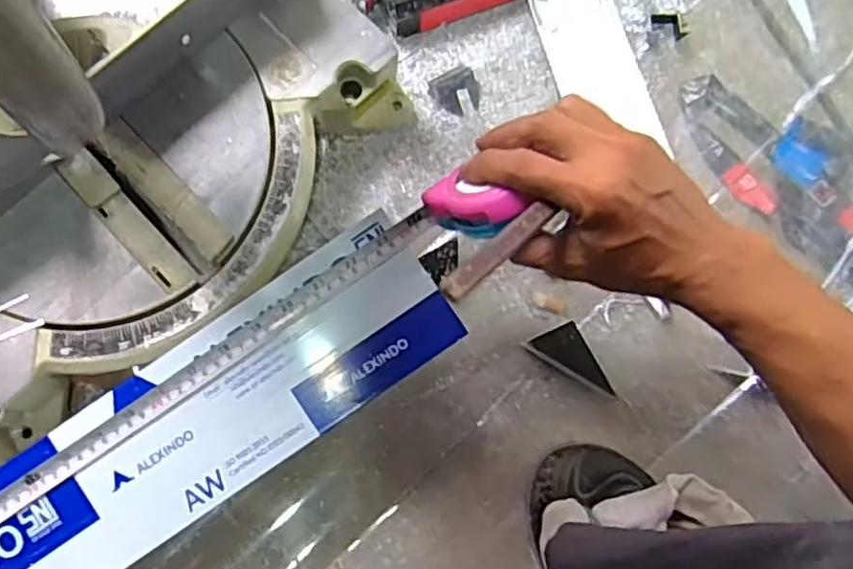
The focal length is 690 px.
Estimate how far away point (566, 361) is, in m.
0.550
